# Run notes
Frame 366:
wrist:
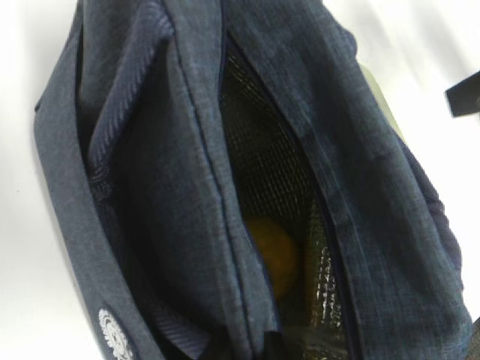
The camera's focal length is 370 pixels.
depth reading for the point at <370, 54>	44 cm
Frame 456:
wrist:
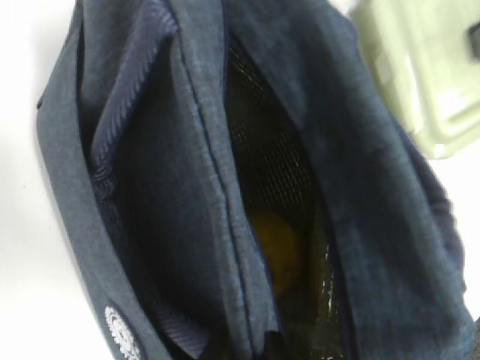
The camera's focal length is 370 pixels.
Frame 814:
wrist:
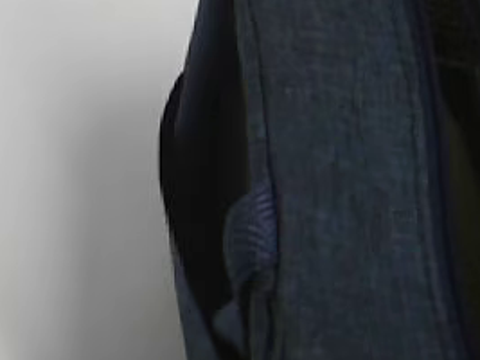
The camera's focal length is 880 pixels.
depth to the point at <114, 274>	40 cm
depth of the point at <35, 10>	50 cm
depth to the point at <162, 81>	48 cm
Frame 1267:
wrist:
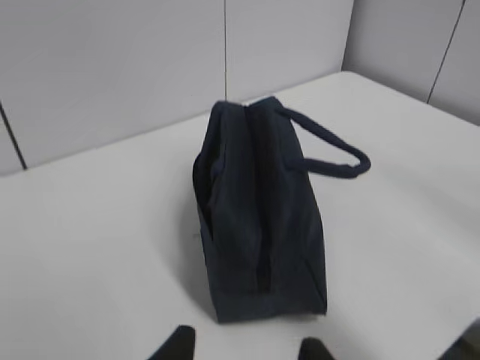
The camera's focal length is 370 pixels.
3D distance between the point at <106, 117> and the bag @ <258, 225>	41 cm
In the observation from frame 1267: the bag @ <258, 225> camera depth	34 cm
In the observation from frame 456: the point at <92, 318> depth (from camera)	28 cm
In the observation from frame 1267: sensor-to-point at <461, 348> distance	38 cm
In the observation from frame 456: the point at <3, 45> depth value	29 cm
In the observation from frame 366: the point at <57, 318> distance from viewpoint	27 cm
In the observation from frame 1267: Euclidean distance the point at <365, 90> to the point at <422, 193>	30 cm
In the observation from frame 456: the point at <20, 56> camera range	29 cm
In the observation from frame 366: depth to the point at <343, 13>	43 cm
